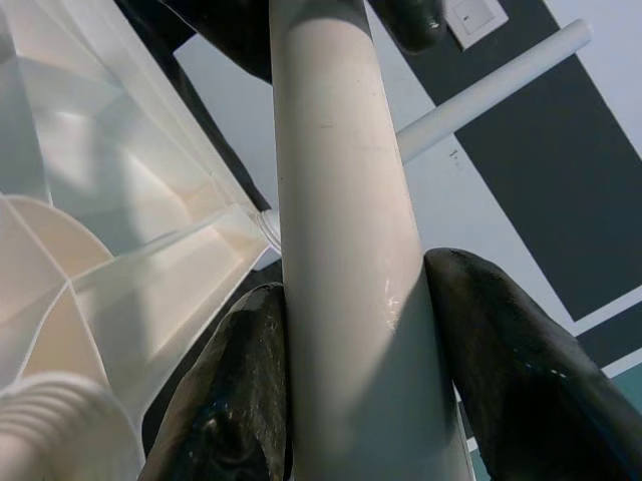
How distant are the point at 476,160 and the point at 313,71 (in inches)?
26.54

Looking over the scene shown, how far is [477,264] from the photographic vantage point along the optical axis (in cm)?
7.9

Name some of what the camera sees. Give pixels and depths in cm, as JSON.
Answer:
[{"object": "leg", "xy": [341, 252], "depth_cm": 8.4}]

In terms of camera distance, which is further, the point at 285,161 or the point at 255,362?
the point at 285,161

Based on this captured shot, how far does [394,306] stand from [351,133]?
0.042 metres

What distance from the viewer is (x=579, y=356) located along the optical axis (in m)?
0.061

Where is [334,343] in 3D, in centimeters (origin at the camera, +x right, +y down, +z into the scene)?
(0.2, 2.0, 7.7)

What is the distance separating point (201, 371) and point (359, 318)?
0.030 metres

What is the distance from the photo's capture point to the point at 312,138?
9.6 centimetres

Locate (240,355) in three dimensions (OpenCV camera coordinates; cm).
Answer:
(-1.3, 2.0, 6.6)

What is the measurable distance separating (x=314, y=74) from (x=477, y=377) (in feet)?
0.258

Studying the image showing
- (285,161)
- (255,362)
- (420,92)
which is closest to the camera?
(255,362)

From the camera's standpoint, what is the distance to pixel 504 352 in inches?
2.37

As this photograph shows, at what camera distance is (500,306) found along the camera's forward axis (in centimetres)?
6.6

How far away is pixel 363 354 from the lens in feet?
0.244

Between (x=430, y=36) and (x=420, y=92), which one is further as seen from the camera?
(x=420, y=92)

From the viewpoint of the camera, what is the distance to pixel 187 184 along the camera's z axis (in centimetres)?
36.4

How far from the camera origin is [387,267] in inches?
3.25
